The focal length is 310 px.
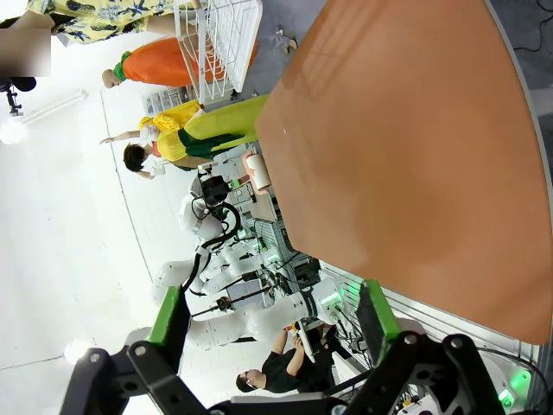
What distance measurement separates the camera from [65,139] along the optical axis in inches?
164.14

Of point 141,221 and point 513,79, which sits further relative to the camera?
point 141,221

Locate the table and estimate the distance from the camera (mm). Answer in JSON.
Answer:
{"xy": [415, 155], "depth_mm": 450}

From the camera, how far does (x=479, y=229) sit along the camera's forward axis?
359 millimetres

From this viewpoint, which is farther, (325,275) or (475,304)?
(325,275)

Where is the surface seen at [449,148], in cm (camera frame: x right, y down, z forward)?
(23.4, -8.8, 37.3)

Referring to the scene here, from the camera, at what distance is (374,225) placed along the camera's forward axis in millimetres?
646

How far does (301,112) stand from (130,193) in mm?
4260

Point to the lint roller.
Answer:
(257, 170)

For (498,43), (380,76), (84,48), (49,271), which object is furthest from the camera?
(49,271)

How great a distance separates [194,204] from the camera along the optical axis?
3.793 ft

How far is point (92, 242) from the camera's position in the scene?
4.134 metres

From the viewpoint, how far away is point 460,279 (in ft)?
1.376

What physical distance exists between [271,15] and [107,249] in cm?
384.7

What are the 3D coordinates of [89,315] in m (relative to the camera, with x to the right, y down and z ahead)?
(-2.825, 1.527, 3.950)

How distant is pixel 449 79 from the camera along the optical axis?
32.8 centimetres

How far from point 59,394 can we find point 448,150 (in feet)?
18.608

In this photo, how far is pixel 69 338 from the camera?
12.374 feet

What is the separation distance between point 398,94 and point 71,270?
493.6cm
